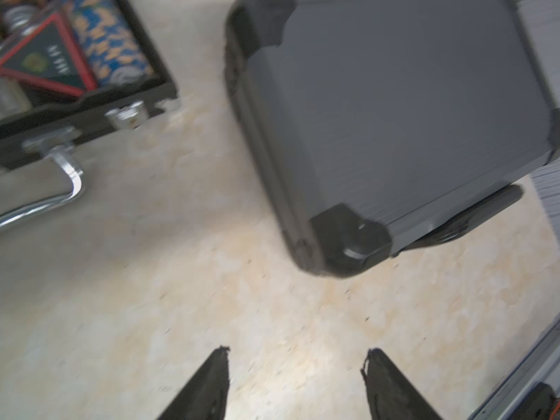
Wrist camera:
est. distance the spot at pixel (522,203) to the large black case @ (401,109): 14 inches.
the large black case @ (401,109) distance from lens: 7 inches.
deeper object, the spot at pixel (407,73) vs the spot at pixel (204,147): The spot at pixel (204,147).
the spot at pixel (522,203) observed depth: 14 inches.
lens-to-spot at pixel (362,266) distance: 6 inches.
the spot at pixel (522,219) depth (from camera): 14 inches.
